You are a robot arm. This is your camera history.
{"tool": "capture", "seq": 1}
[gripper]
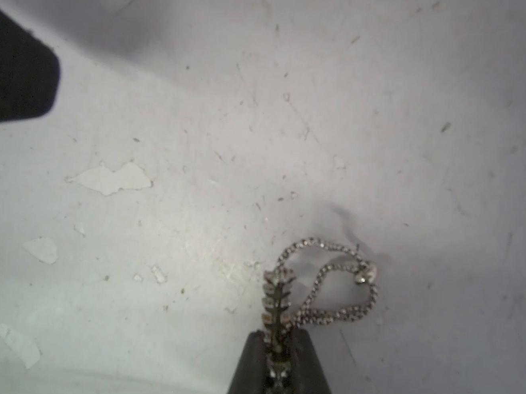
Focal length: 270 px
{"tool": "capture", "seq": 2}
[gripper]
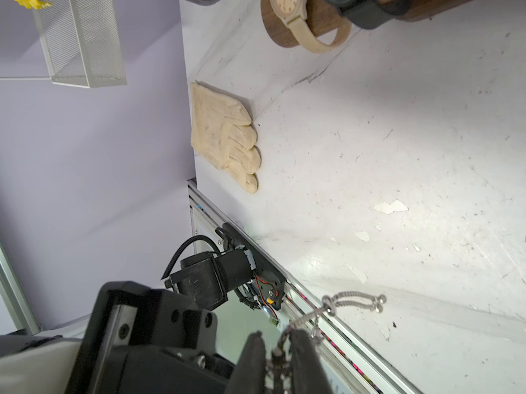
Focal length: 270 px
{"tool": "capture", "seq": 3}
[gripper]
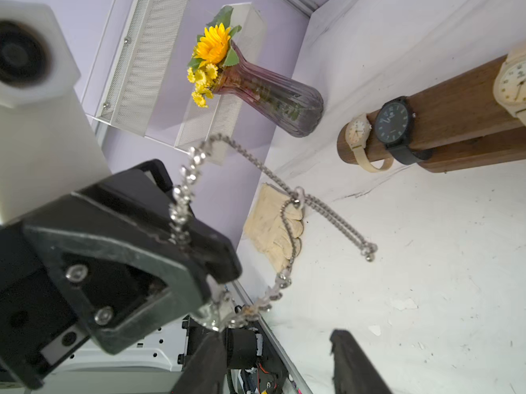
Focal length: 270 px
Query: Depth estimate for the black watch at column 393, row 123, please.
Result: 261 mm.
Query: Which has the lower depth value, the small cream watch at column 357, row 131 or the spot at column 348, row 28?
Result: The small cream watch at column 357, row 131.
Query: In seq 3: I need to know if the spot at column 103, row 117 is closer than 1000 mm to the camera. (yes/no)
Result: Yes.
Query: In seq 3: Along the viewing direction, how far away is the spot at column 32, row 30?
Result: 106 mm.
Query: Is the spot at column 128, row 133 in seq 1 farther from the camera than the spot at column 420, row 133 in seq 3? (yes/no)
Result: No.
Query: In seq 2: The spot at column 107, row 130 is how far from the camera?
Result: 585 mm.
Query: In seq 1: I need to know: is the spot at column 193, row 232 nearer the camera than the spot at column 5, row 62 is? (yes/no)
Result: No.
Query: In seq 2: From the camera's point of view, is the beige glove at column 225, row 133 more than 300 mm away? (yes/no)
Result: Yes.
